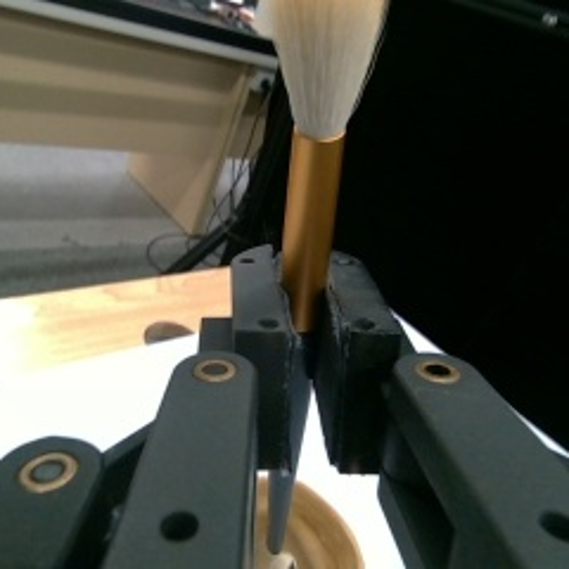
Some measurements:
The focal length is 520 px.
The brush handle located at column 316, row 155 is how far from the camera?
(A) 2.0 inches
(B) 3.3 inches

(B) 3.3 inches

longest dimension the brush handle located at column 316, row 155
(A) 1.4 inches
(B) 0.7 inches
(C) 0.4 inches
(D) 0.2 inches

(A) 1.4 inches

